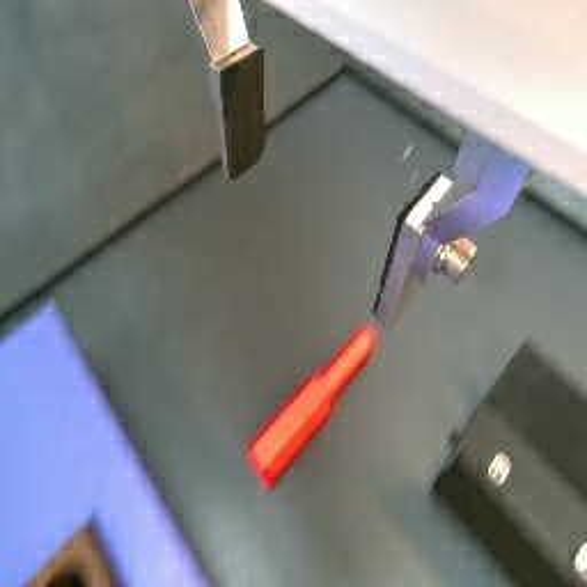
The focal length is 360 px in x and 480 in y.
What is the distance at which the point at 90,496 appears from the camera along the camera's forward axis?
0.164 meters

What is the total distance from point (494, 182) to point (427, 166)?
283 millimetres

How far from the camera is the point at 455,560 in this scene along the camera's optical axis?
201 millimetres

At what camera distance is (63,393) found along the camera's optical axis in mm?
186

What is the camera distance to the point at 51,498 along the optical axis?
0.535 feet

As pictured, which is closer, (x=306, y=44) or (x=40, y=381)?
(x=40, y=381)

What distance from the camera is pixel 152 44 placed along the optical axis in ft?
1.012

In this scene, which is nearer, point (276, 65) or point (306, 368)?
point (306, 368)

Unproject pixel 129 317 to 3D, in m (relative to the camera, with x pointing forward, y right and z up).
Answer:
(0.271, -0.119, -0.012)

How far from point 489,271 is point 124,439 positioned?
0.922ft

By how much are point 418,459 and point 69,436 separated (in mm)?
198

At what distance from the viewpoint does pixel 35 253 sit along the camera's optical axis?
0.274 metres

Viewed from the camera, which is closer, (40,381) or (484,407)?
(40,381)

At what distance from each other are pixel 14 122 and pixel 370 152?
30.1 cm

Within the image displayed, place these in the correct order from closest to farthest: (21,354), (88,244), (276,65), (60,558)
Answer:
(60,558), (21,354), (88,244), (276,65)

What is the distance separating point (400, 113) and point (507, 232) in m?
0.150

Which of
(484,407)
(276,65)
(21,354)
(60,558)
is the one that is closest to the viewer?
(60,558)

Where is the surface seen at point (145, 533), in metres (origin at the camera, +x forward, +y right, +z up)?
(0.157, -0.062, -0.078)

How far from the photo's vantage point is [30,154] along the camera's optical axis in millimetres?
268

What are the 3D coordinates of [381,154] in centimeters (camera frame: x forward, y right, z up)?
(35.8, 9.5, 10.6)

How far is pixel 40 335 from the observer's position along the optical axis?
0.659 ft

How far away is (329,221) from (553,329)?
18.4 centimetres

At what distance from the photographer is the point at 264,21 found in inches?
14.05
